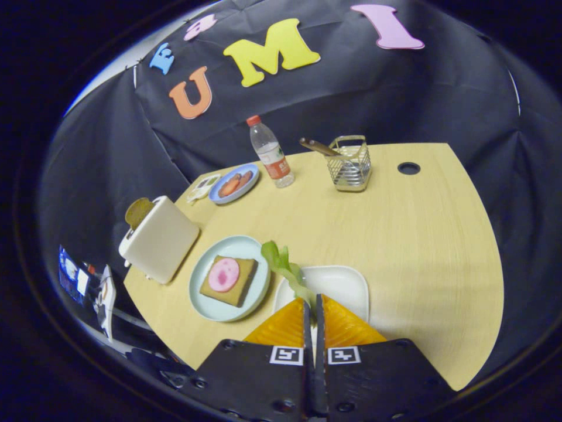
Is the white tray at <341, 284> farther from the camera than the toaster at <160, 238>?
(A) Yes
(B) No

B

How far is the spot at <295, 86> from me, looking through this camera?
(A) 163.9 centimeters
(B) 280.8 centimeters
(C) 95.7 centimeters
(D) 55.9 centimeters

D

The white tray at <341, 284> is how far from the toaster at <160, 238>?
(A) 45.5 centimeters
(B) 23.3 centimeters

A

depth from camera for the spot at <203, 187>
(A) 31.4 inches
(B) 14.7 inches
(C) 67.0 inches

A

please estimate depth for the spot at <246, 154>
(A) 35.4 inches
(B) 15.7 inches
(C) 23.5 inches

A

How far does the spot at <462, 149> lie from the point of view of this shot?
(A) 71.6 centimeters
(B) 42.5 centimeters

B

